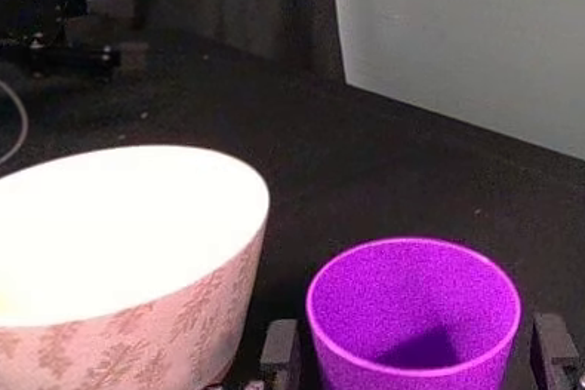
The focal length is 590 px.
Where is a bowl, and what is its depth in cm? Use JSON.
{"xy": [97, 344], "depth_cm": 18.1}
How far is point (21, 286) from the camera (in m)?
0.26
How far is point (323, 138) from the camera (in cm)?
50.7
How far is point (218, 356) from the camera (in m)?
0.23
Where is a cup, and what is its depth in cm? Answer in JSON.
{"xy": [413, 334], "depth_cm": 22.0}
